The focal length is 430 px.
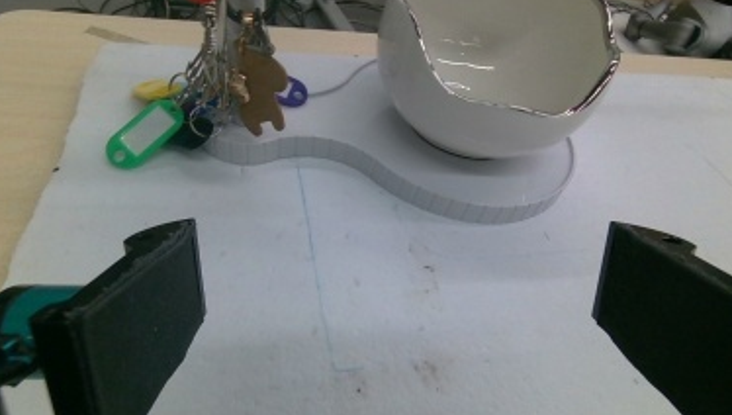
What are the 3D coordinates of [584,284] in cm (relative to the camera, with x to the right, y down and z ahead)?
(12.3, 4.4, 24.0)

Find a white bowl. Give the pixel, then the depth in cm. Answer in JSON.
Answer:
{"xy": [498, 63], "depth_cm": 29.8}

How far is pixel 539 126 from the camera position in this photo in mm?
221

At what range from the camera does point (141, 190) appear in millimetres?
223

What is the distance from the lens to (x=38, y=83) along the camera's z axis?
0.292m

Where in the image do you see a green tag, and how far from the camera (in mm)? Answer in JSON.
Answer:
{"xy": [145, 132], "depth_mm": 234}

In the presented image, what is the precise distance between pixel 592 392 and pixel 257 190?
197 mm

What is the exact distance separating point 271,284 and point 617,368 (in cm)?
17.4

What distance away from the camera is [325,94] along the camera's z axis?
28.9cm

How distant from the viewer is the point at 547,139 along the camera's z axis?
23.5 centimetres

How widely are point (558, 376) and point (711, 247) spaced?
170 millimetres

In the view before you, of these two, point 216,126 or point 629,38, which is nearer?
point 216,126

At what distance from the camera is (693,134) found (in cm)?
38.0

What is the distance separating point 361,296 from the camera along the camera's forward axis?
0.207m

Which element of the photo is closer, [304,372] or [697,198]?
[304,372]

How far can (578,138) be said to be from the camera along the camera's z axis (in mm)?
340

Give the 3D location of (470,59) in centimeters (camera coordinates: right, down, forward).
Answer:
(7.2, -10.3, 29.8)

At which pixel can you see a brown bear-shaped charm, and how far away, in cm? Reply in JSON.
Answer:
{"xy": [257, 89], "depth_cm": 21.8}

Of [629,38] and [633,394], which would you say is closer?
[633,394]

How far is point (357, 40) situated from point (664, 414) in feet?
1.210
